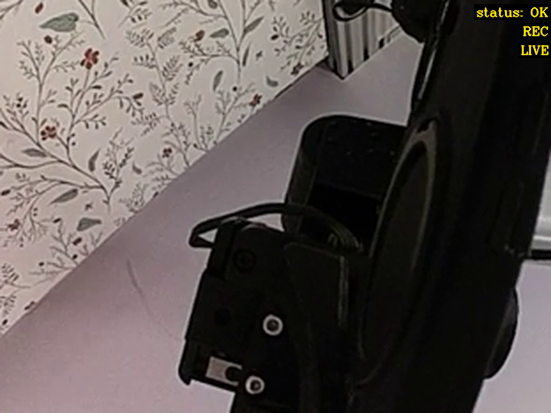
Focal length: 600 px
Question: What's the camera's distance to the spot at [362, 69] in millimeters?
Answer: The spot at [362, 69] sits about 796mm away.

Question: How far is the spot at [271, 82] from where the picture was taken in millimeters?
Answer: The camera is 683mm from the spot at [271, 82].

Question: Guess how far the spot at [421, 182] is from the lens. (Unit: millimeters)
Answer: 112mm, roughly.

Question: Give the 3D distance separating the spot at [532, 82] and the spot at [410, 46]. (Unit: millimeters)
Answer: ~757mm

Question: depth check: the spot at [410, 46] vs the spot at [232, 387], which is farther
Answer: The spot at [410, 46] sits farther back.

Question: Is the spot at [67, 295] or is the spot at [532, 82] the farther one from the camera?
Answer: The spot at [67, 295], by depth.

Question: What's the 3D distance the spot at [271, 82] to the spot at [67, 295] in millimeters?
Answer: About 362mm, straight-line.

